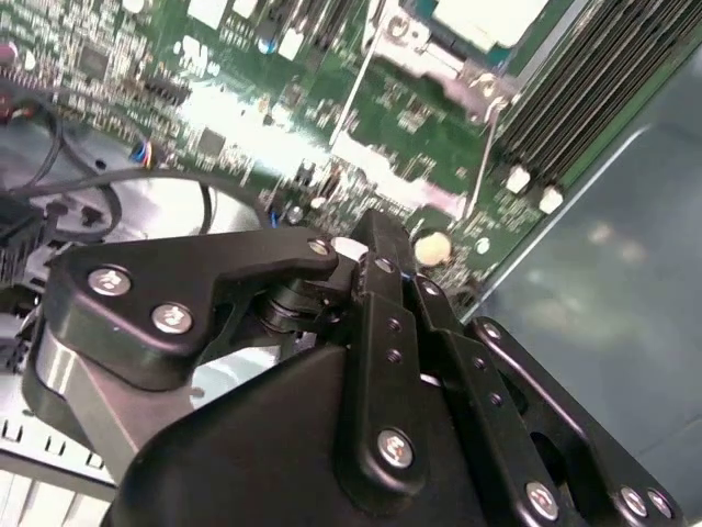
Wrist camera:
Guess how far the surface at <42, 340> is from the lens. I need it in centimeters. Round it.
7 cm.

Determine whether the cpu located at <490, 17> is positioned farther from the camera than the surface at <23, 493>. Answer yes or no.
No.

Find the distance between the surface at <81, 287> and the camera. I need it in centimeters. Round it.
7 cm.

